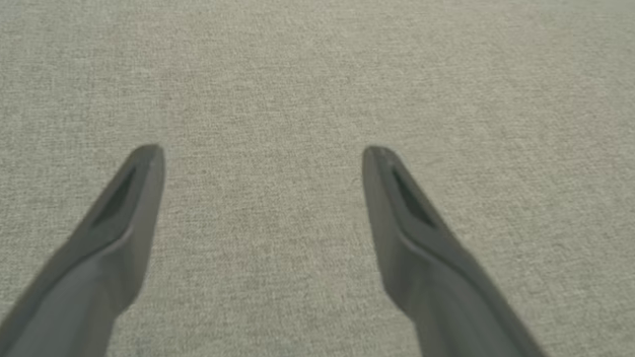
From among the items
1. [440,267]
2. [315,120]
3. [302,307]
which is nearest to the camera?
[440,267]

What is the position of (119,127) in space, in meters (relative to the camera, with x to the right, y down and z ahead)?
(-0.086, -0.022, 0.209)

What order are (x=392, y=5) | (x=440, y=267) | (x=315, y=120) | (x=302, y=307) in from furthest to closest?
(x=392, y=5) > (x=315, y=120) > (x=302, y=307) > (x=440, y=267)

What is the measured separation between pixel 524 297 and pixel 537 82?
142 mm

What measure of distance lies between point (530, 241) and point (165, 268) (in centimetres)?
14.6

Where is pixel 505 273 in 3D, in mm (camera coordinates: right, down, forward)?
(72, 36, 205)

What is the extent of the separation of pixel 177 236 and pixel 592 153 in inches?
8.06

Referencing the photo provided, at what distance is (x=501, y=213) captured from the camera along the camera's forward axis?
0.735ft

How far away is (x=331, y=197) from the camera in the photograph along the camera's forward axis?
21.0 centimetres

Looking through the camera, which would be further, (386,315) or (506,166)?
(506,166)

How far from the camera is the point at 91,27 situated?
0.251m

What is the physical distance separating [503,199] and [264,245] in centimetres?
10.9

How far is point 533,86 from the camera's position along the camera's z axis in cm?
28.9

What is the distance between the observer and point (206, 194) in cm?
19.7

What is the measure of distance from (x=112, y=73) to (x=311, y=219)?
0.399 ft

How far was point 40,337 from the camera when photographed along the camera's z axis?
65mm

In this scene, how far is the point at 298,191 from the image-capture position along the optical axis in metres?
0.207

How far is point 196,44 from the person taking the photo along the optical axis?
25.8 centimetres

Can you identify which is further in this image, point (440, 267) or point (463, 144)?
point (463, 144)

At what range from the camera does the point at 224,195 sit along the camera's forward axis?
19.8 centimetres

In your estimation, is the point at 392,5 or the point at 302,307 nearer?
the point at 302,307

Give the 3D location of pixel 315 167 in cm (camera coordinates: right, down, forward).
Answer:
(-0.1, -0.5, 21.7)

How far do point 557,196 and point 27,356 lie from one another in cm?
22.7
